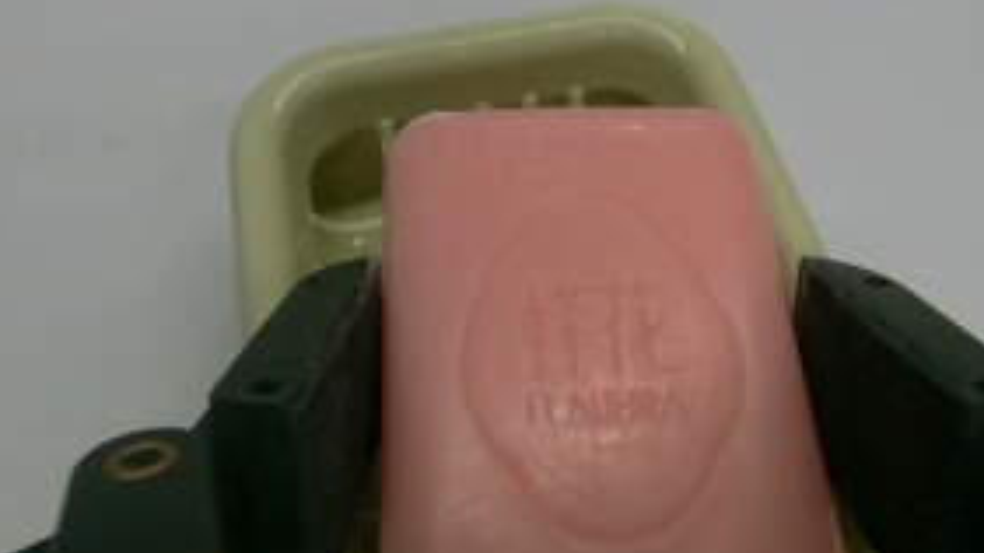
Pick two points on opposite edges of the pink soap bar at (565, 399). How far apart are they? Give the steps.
Real span ≈ 4.3 cm
Endpoints: (386, 399), (803, 399)
Span in the image = 803 - 386 = 417 px
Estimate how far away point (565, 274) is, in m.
0.080
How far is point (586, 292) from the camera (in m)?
0.079
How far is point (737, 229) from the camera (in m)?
0.084
